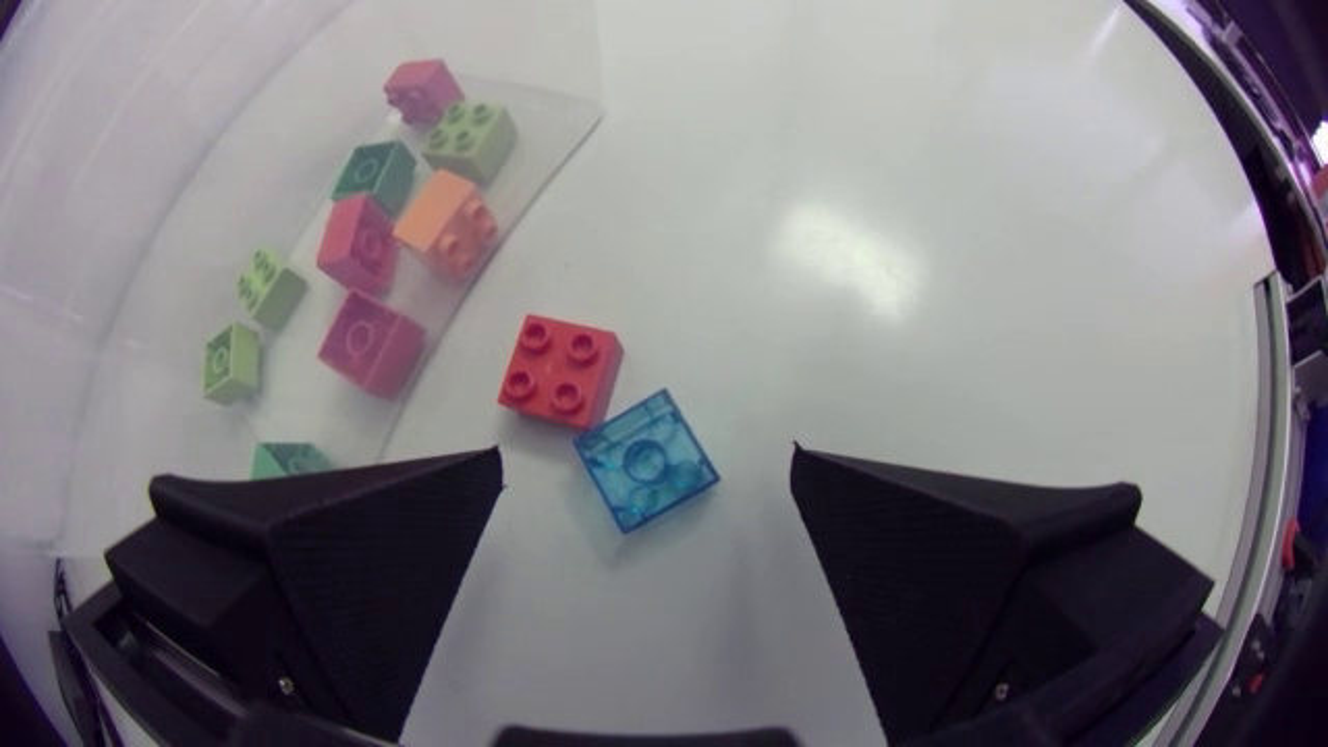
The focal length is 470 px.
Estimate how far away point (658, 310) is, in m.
0.168
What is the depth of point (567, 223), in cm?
18.5
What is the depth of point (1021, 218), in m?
0.162
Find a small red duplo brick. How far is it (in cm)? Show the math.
Pixel: (561, 376)
Opposite edges: (548, 420), (574, 324)
Size in pixels = √((574 - 548)² + (420 - 324)²) = 99 px
Physical size ≈ 3.1 cm
Distance from the camera = focal length · physical size / size in pixels = 470 · 3.1 / 99 = 14.7 cm
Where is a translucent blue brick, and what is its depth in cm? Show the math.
Pixel: (648, 463)
Opposite edges: (620, 414), (671, 507)
Size in pixels = √((671 - 620)² + (507 - 414)²) = 106 px
Physical size ≈ 3.1 cm
Distance from the camera = focal length · physical size / size in pixels = 470 · 3.1 / 106 = 13.7 cm
